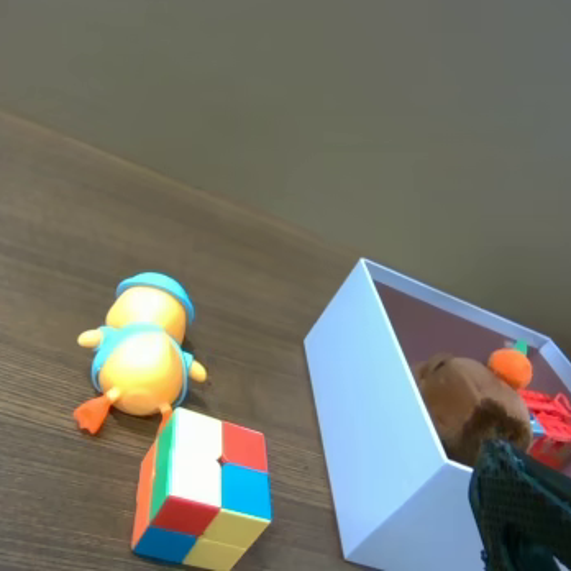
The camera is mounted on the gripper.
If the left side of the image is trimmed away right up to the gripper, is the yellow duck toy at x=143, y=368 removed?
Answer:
yes
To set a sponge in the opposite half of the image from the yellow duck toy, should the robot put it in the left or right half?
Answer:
right
